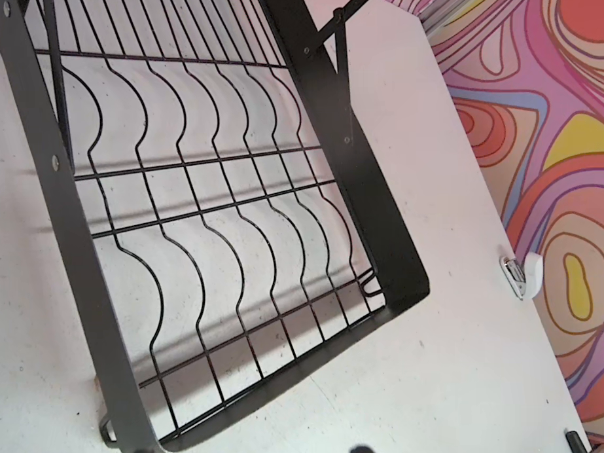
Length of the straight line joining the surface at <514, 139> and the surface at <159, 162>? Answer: about 677 millimetres
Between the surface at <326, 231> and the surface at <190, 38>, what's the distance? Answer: about 203 millimetres
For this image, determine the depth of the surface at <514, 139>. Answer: about 797 millimetres
